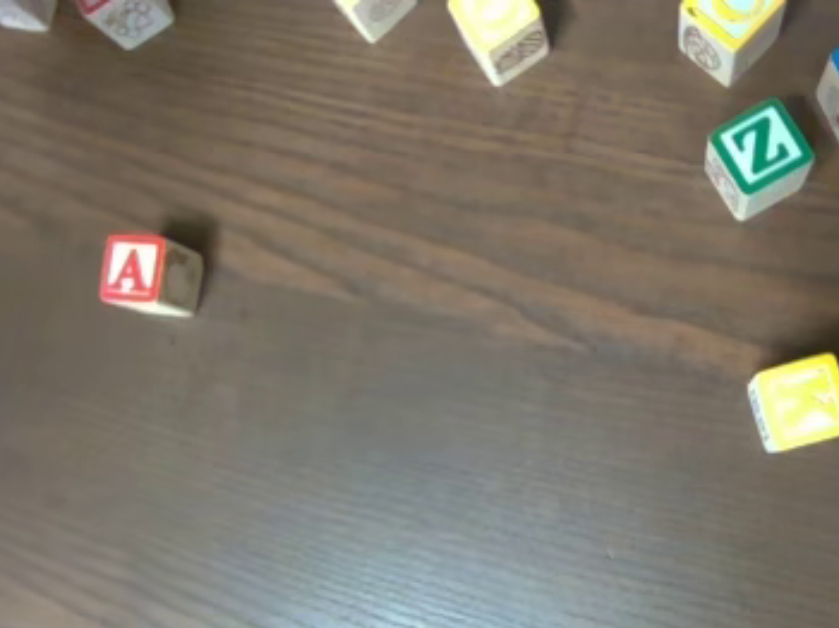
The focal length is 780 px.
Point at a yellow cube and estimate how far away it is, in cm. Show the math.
Position in the image: (799, 399)
Endpoints: (790, 365), (811, 442)
Size in the image = √((811 − 790)² + (442 − 365)²) = 80 px
True size ≈ 2.9 cm
Depth = focal length × true size ÷ size in the image = 780 × 2.9 ÷ 80 = 28.3 cm
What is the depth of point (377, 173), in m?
0.356
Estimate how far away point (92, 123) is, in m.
0.388
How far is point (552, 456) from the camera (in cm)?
33.4
